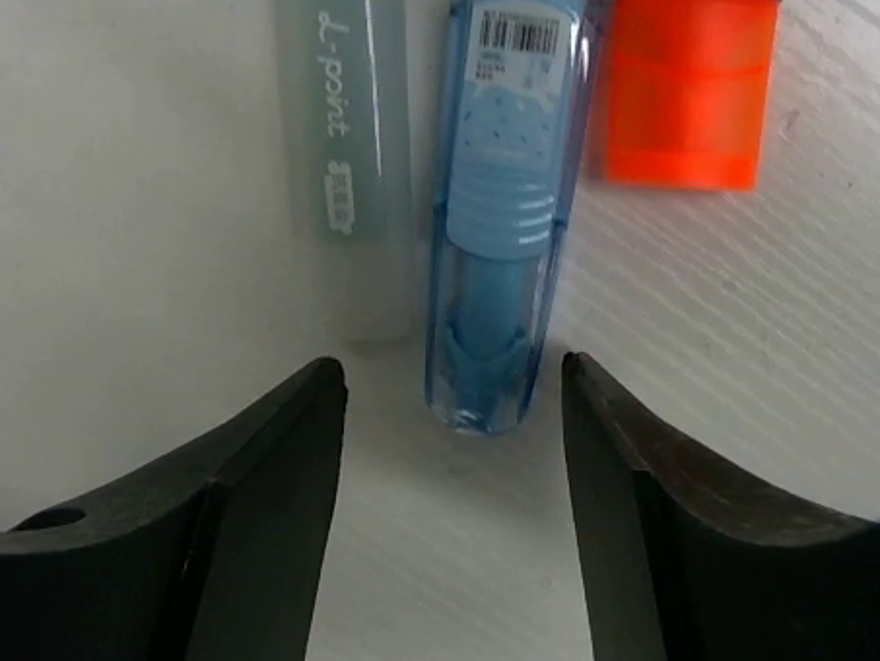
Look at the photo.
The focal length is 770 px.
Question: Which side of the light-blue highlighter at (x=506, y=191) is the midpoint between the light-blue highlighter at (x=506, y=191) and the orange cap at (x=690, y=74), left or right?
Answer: right

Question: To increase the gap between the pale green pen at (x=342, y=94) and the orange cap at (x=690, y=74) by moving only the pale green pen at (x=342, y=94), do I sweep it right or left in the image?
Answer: left

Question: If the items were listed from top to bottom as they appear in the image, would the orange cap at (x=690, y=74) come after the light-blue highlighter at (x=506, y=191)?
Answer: no

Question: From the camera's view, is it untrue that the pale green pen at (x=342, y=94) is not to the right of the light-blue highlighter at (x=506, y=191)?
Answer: no

